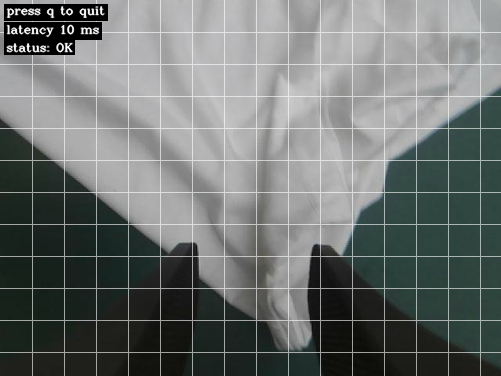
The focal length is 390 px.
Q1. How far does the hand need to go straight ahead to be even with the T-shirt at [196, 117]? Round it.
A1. Approximately 17 cm.

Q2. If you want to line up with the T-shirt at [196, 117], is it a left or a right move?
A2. Left.

